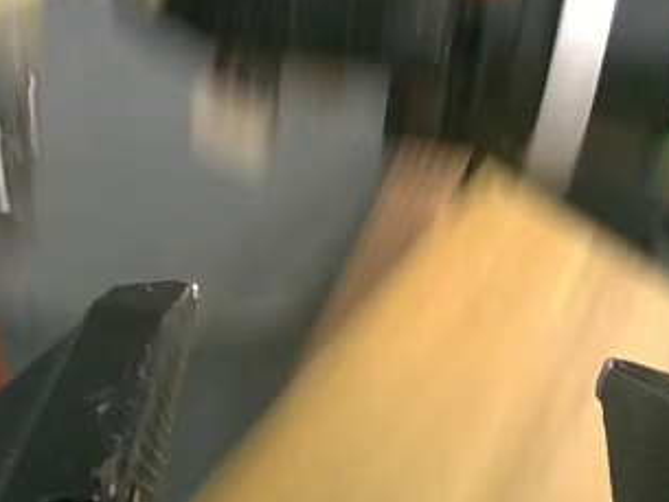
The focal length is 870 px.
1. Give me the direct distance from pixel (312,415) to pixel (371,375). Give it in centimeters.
4.9 centimeters
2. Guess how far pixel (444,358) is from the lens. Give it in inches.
20.1 inches
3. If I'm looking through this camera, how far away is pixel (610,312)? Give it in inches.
22.8 inches
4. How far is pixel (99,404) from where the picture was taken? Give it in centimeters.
7.0 centimeters
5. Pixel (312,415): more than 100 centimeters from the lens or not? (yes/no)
no
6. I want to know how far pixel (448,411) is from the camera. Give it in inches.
18.4 inches
